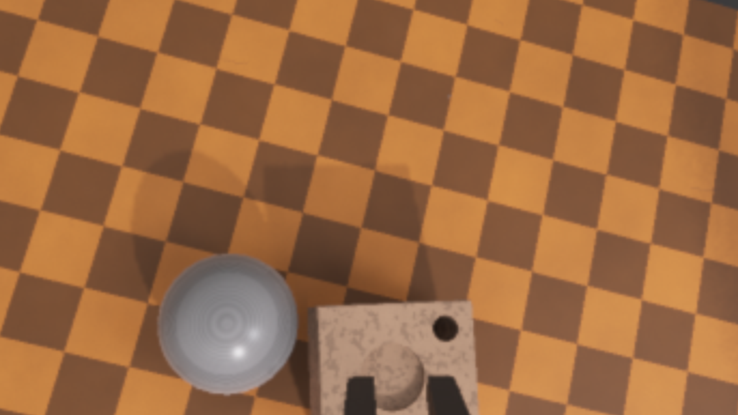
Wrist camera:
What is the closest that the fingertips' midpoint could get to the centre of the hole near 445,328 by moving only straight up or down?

around 4cm

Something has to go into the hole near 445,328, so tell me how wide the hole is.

around 1cm

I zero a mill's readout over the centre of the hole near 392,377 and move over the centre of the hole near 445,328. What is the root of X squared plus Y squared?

around 3cm

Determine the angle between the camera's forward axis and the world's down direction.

around 12 deg

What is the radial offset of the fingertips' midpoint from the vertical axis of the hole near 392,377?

around 2cm

